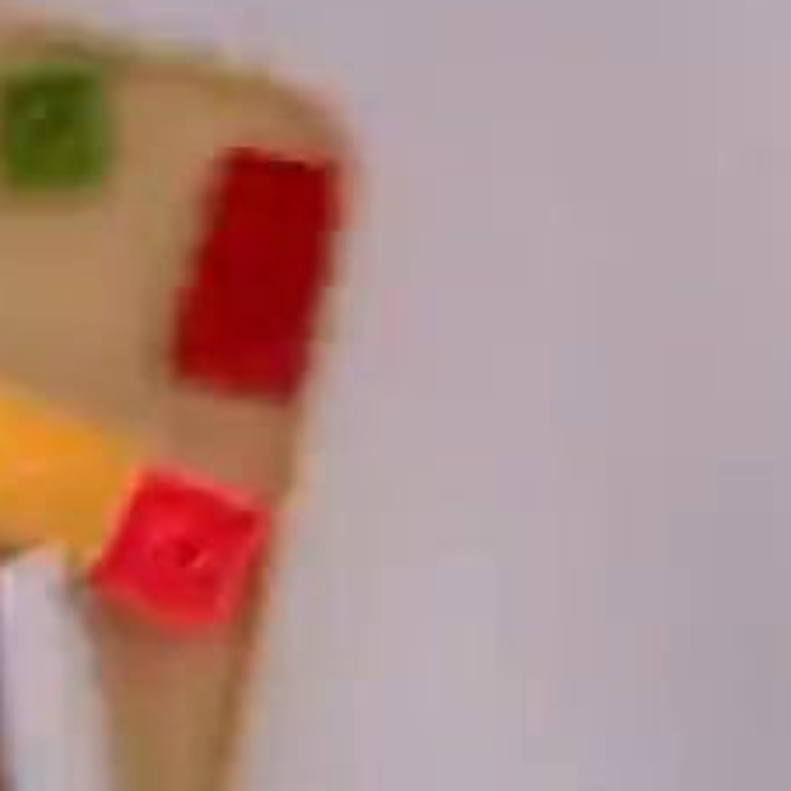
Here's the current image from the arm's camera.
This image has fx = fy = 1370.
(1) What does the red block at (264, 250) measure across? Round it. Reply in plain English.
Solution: That'd be about 0.03 meters.
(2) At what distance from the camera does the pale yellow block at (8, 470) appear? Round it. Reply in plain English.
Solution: 0.32 meters, roughly.
